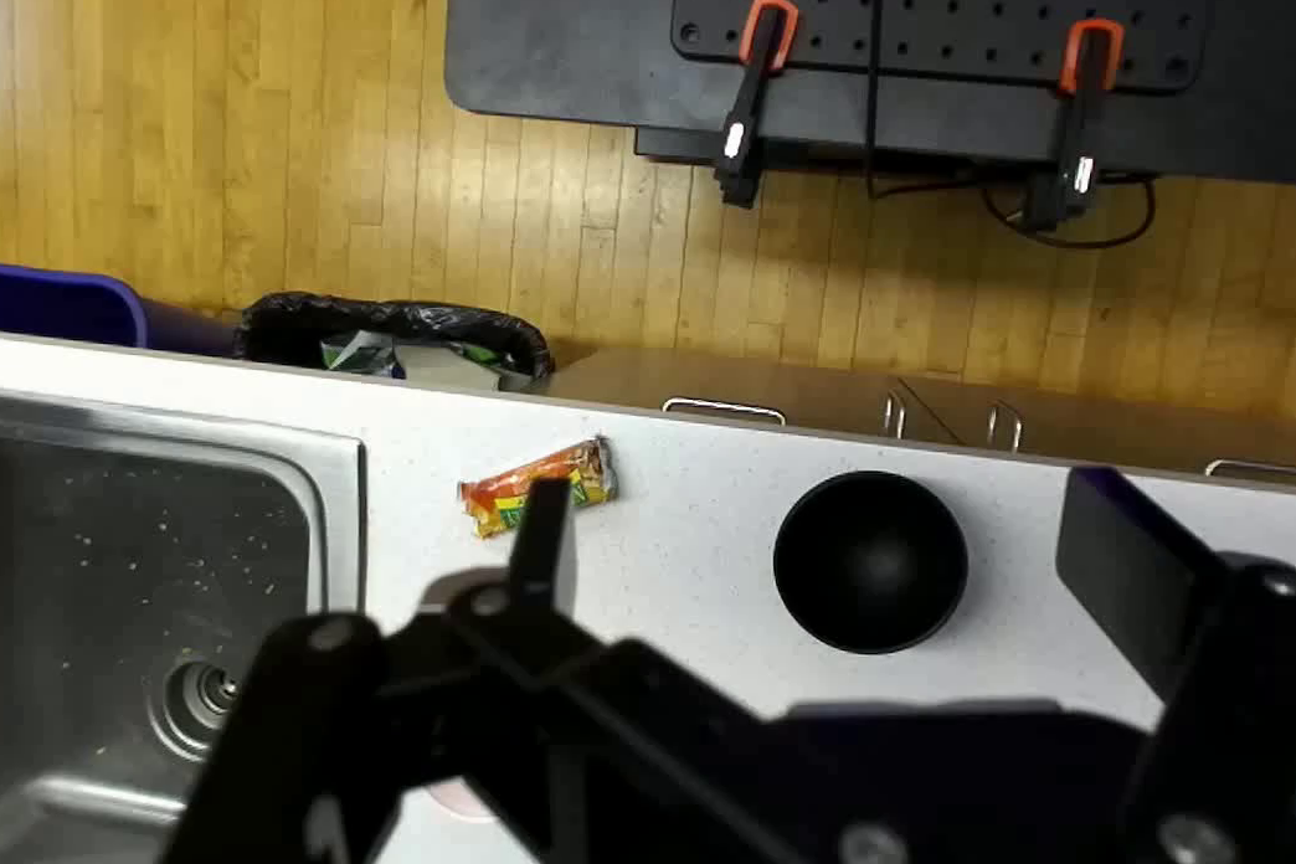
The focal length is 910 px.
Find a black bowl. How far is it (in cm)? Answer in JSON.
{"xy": [869, 564], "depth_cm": 64.4}
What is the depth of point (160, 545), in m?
0.849
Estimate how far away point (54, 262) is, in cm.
173.0
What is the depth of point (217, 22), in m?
1.630
